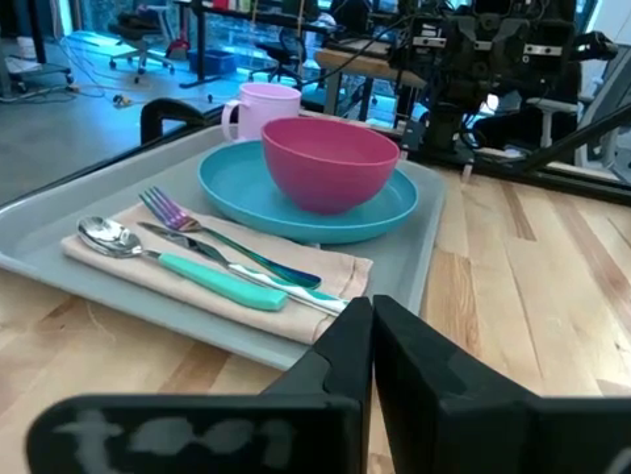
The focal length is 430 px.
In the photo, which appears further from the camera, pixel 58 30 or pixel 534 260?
pixel 58 30

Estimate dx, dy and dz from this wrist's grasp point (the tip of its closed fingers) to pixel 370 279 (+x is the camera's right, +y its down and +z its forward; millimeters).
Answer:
(35, 19, 282)

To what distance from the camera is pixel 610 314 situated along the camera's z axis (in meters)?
0.393

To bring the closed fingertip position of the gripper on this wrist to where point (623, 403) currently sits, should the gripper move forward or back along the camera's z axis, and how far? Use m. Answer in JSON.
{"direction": "back", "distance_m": 0.074}

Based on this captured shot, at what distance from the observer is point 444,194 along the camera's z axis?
0.555 m

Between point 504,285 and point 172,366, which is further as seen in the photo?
point 504,285

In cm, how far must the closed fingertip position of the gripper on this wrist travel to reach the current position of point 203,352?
21.2

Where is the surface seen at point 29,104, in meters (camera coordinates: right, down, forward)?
(-2.309, -1.069, 3.539)

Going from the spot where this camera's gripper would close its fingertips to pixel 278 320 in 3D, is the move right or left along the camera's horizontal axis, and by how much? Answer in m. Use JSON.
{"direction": "left", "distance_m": 0.042}

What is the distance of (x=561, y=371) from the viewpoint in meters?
0.316

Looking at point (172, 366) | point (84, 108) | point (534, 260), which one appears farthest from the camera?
point (84, 108)

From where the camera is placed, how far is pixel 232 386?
26.9 centimetres

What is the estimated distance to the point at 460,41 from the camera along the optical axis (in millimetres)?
505

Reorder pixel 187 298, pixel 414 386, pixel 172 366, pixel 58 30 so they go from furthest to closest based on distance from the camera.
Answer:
pixel 58 30, pixel 187 298, pixel 172 366, pixel 414 386

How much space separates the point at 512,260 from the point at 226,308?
321mm

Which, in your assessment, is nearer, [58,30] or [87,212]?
[87,212]

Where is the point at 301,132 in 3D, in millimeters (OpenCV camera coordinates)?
(-16, -125, 511)

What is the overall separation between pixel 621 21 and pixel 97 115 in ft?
13.838

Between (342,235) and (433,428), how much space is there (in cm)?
35.3

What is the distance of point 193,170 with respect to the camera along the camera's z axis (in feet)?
1.815

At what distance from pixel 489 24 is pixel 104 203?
48.5 centimetres

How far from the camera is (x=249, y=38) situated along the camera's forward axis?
443.6 cm

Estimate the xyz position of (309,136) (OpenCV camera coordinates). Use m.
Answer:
(-0.007, -0.121, 0.517)

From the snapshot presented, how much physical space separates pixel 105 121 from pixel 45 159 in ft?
2.822

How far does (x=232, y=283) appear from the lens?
1.098 feet

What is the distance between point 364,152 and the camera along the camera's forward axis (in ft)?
1.643

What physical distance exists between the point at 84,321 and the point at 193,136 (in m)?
0.356
